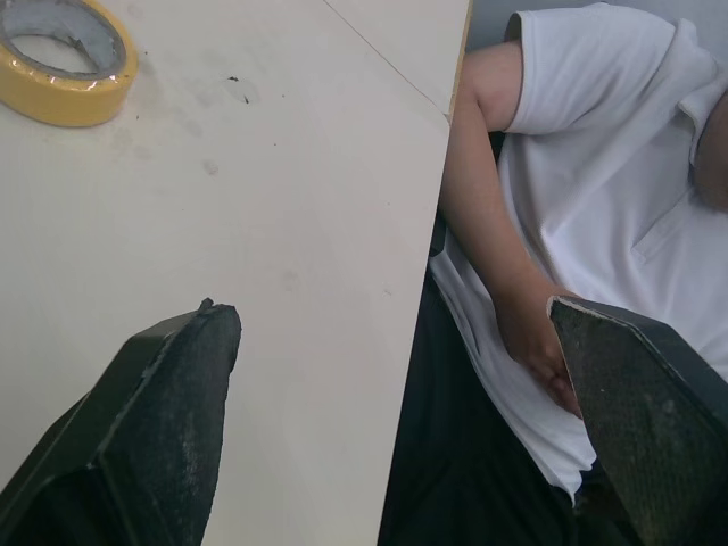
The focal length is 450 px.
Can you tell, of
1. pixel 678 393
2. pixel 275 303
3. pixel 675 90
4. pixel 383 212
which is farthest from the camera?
pixel 675 90

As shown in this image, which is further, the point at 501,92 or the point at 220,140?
the point at 501,92

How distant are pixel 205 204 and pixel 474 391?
48.9 centimetres

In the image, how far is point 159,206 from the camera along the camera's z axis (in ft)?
0.536

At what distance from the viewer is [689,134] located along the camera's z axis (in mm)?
517

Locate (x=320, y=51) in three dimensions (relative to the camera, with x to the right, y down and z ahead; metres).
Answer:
(-0.026, -0.130, 0.263)

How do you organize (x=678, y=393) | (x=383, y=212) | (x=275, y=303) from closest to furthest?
1. (x=678, y=393)
2. (x=275, y=303)
3. (x=383, y=212)

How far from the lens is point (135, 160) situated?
164mm

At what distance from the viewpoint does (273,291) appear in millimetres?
176

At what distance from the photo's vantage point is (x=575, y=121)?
0.571m

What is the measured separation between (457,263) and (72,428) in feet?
1.768

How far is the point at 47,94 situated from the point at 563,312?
6.95 inches

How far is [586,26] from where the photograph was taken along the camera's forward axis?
53.8 cm

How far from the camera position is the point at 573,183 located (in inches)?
22.34

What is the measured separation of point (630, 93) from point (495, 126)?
162 mm

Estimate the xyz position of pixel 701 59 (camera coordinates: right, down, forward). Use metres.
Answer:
(0.395, -0.248, 0.516)

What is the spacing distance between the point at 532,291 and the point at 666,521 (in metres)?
0.449

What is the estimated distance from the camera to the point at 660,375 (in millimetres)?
67

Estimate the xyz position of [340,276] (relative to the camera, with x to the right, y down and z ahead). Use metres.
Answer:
(-0.010, 0.002, 0.202)

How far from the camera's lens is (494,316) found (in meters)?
0.556

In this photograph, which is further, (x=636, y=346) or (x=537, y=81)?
(x=537, y=81)

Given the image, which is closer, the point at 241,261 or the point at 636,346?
the point at 636,346

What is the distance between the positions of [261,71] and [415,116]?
0.118m
